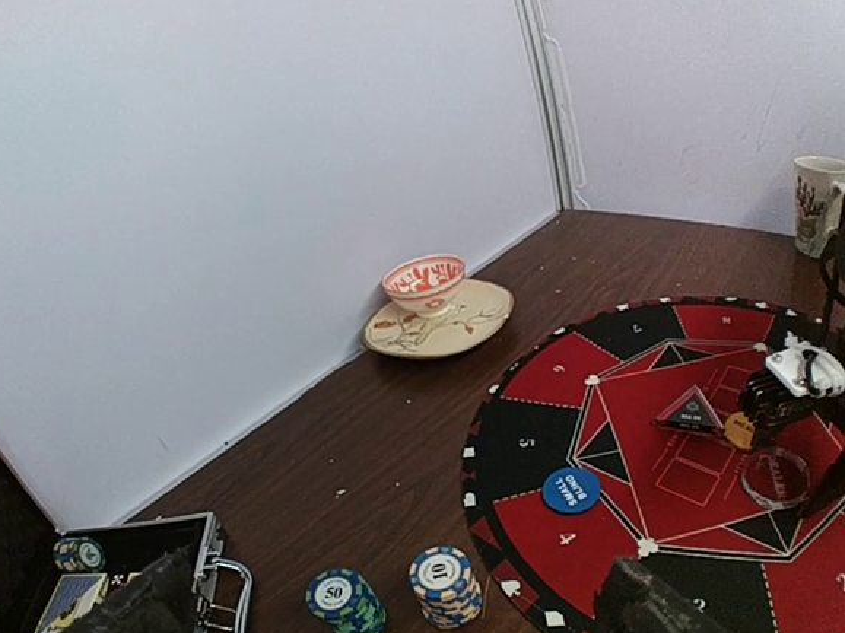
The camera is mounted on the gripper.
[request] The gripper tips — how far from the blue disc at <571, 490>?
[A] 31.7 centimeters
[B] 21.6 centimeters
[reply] [A]
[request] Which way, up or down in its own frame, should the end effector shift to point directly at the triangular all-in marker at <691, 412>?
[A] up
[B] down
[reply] [B]
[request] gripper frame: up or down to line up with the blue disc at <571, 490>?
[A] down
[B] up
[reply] [A]
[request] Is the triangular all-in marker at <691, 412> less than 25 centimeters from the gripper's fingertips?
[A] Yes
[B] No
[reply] [B]
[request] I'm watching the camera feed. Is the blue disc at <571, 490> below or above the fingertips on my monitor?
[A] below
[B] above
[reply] [B]
